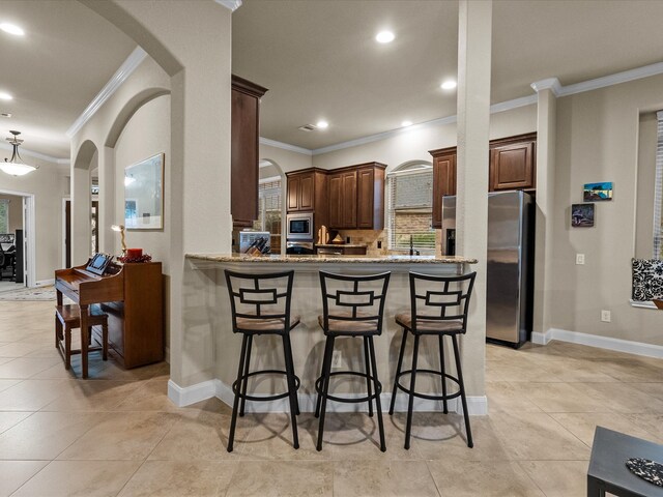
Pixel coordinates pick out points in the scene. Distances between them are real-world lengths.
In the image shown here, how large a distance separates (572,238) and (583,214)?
0.30 metres

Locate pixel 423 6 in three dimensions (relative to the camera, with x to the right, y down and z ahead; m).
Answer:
(0.73, -1.93, 2.80)

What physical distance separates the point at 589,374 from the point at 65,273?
561 cm

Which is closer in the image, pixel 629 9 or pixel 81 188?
pixel 629 9

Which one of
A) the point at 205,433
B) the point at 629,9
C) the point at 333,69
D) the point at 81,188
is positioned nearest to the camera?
the point at 205,433

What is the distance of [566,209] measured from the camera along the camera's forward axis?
4.27m

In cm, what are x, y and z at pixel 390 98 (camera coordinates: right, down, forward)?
(77, -197, 461)

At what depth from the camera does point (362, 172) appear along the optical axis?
6062mm

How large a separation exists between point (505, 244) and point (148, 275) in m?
3.82

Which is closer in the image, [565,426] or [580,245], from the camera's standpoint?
[565,426]

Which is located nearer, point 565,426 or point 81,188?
point 565,426

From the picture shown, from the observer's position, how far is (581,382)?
122 inches

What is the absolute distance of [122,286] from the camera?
125 inches

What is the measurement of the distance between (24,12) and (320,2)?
247 cm

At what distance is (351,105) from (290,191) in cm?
243

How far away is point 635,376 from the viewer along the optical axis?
325 centimetres

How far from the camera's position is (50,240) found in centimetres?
815

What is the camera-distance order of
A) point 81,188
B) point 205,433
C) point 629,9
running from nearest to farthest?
point 205,433, point 629,9, point 81,188

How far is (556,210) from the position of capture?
4.33 meters

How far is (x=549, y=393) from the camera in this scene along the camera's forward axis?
2871 mm

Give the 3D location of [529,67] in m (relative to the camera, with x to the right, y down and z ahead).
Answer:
(2.13, -1.94, 3.77)

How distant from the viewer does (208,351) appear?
2.74 m

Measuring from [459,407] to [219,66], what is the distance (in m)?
3.11
